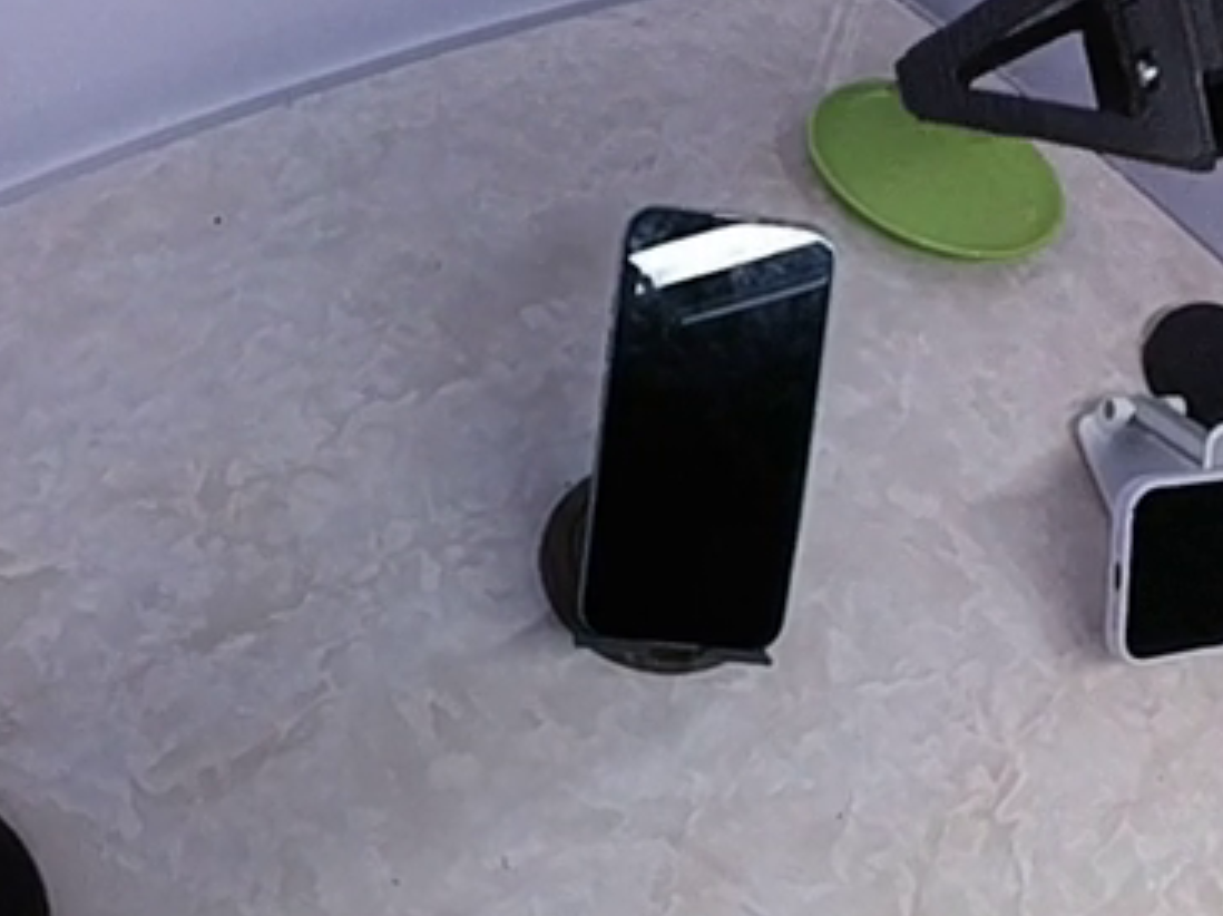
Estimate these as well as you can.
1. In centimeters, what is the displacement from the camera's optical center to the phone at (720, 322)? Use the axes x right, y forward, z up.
(3.6, 38.0, 4.7)
